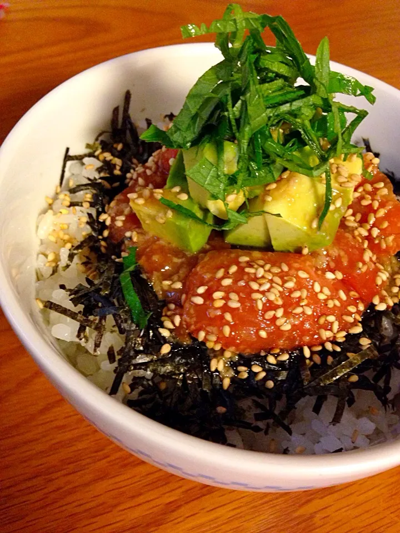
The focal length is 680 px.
Q: How wide should I open the fingers to get around the shredded nori strip seen at 74,316?
A: 0.1 inches
Q: How long does the shredded nori strip seen at 74,316 measure from end to end?
A: 0.8 inches
